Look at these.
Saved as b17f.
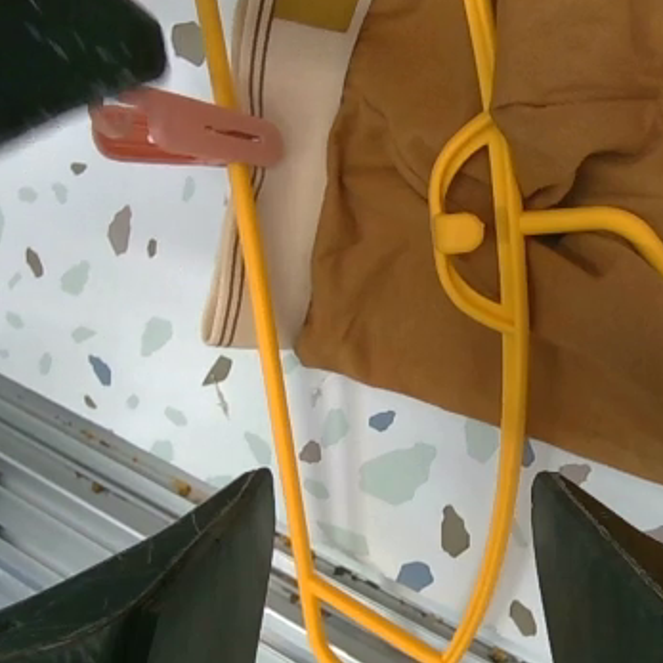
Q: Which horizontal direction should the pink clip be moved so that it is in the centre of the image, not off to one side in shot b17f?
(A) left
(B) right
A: (B) right
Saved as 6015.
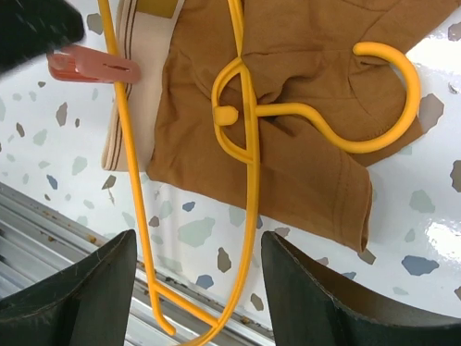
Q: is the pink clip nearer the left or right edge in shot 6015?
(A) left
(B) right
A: (A) left
